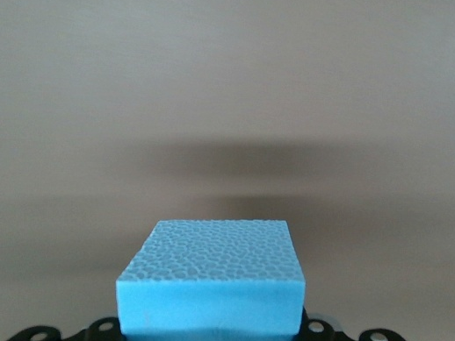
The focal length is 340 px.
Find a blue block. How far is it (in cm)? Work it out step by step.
Location: (200, 275)
Edge pixels: (119, 277), (303, 277)
Apparent span = 303 - 119 = 184 px
Actual span ≈ 6.0 cm
Distance from the camera = focal length × actual span / apparent span = 340 × 6.0 / 184 = 11.1 cm
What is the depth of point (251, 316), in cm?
11.2
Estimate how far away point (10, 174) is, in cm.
27.2
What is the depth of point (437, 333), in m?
0.351
